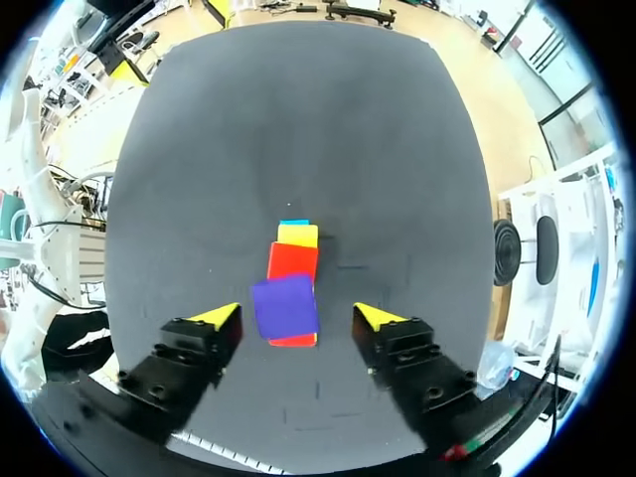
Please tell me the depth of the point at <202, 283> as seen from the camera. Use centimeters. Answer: 24.5 cm.
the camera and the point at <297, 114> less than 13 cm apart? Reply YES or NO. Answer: NO.
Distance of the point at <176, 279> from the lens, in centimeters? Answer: 24.5 cm.
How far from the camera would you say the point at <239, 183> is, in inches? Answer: 10.2 in.
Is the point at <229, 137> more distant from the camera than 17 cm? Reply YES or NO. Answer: YES.
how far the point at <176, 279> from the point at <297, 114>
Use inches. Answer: 11.3 in.
